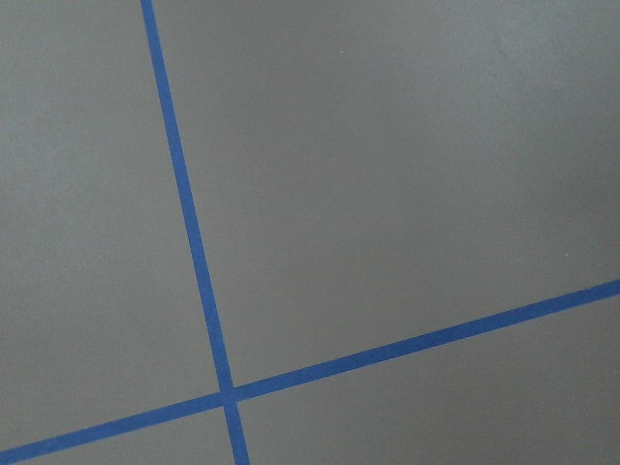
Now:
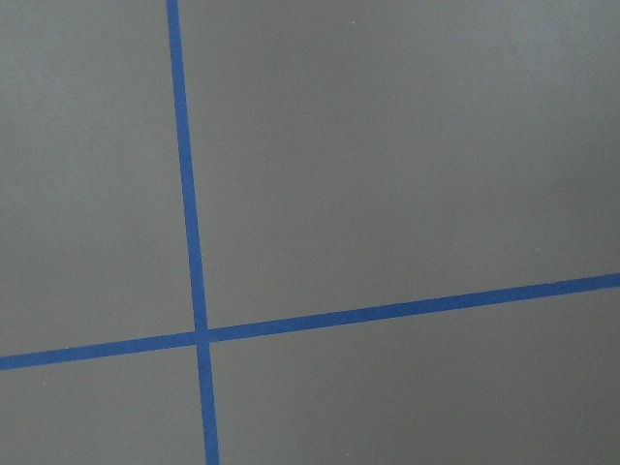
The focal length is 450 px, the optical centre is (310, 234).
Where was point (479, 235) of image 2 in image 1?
[503, 249]
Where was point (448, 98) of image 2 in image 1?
[448, 114]
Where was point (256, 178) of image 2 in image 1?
[264, 221]
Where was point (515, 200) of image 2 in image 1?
[535, 207]
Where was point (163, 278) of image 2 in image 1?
[179, 339]
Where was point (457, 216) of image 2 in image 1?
[478, 232]
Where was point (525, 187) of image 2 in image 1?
[542, 193]
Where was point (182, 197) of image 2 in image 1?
[190, 250]
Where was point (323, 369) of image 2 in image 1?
[362, 414]
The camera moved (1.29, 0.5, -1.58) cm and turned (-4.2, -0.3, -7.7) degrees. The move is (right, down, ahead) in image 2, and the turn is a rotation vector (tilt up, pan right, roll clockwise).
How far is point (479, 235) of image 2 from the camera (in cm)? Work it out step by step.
Same point in image 1: (503, 249)
Lens distortion: small
With the camera's turn undone = (503, 249) rotated by (4.2, 0.3, 7.7) degrees = (504, 242)
Shift in x = 504 - 479 = 25 px
Pixels from centre = 504 - 310 = 194 px
Depth = (focal length * move right - pixels from centre * move ahead) / shift = (450 * 1.29 - 194 * (-1.58)) / 25 = (580.5 - (-306.52)) / 25 = 887.02 / 25 = 35.5 cm
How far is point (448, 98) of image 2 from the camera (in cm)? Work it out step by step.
Same point in image 1: (448, 114)
Lens distortion: small
With the camera's turn undone = (448, 114) rotated by (4.2, 0.3, 7.7) degrees = (471, 98)
Shift in x = 471 - 448 = 23 px
Pixels from centre = 471 - 310 = 161 px
Depth = (focal length * move right - pixels from centre * move ahead) / shift = (450 * 1.29 - 161 * (-1.58)) / 23 = (580.5 - (-254.38)) / 23 = 834.88 / 23 = 36.3 cm
